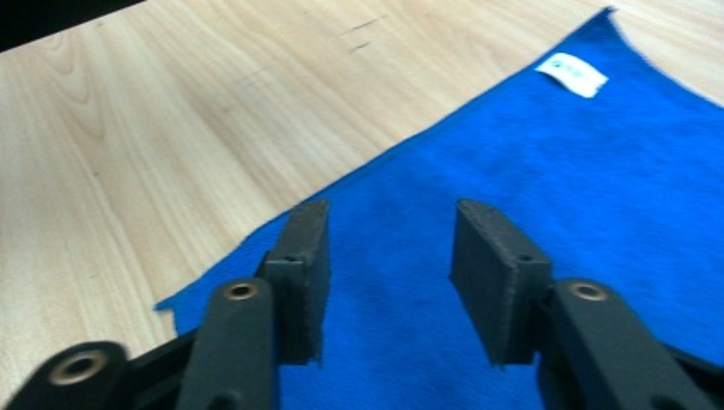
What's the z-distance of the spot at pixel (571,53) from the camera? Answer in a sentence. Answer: Relative to the camera, the spot at pixel (571,53) sits at a depth of 9.4 inches.
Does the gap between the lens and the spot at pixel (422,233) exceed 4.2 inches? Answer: yes
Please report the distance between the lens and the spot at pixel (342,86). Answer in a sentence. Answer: Judging by eye, the spot at pixel (342,86) is 9.3 inches from the camera.
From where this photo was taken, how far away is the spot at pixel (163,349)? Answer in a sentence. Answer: The depth of the spot at pixel (163,349) is 2.4 inches.
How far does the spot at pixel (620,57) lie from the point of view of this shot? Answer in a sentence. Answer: The spot at pixel (620,57) sits 9.3 inches from the camera.
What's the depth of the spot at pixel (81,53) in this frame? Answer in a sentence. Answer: From the lens, the spot at pixel (81,53) is about 10.6 inches away.
